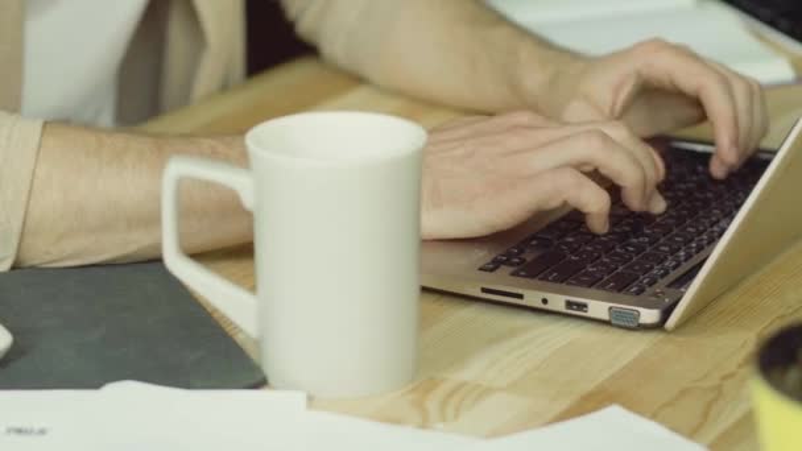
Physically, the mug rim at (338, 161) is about 0.08 meters in length.
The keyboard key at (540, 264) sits 1.18 meters from the camera.
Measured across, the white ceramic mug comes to 0.12 meters.
